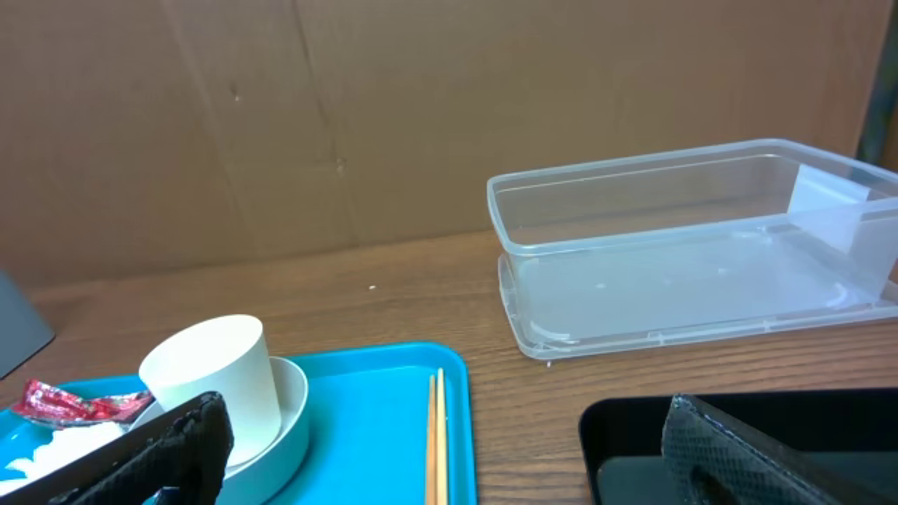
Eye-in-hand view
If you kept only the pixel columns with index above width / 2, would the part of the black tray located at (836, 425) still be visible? yes
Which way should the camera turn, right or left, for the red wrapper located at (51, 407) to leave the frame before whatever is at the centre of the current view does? right
